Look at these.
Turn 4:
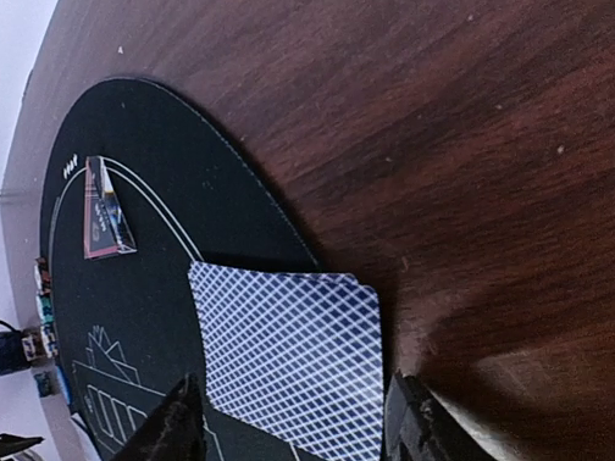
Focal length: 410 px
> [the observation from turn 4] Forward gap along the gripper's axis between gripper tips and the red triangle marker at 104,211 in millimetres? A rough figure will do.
123
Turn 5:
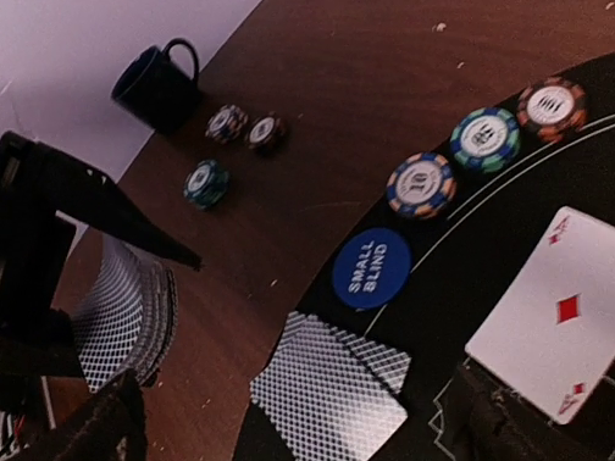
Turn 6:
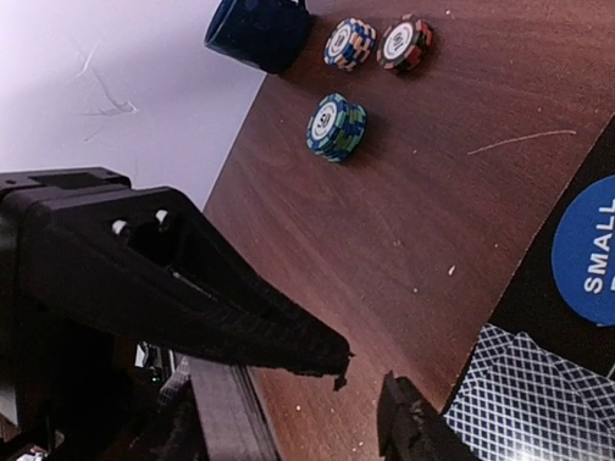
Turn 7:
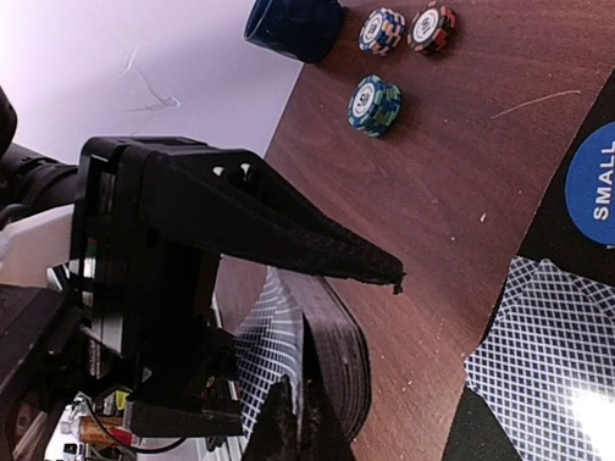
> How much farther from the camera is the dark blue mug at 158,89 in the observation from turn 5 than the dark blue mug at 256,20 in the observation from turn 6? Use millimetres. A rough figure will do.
93
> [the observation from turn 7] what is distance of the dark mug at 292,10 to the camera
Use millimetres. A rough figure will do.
408
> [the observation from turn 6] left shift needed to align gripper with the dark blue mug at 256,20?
yes
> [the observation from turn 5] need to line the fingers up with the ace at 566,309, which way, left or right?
right
